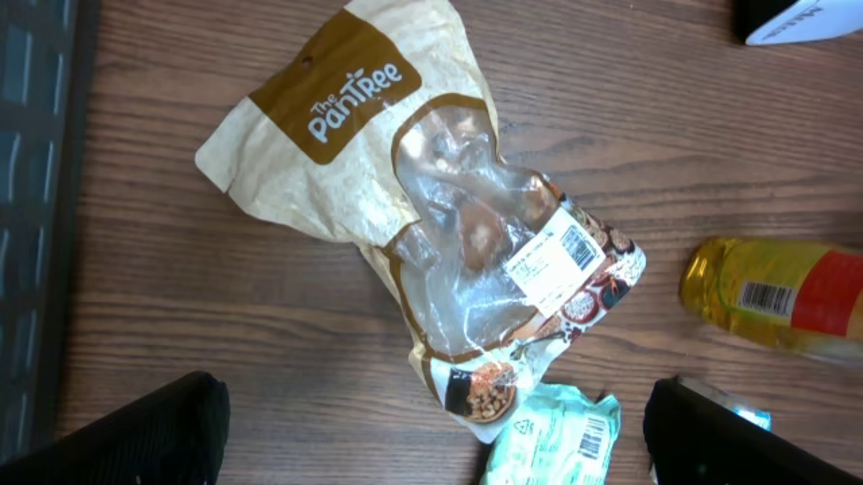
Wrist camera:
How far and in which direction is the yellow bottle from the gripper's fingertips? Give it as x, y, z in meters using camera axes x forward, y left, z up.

0.133, -0.181, 0.009

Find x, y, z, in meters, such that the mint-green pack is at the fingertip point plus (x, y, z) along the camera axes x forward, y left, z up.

0.164, -0.076, -0.082

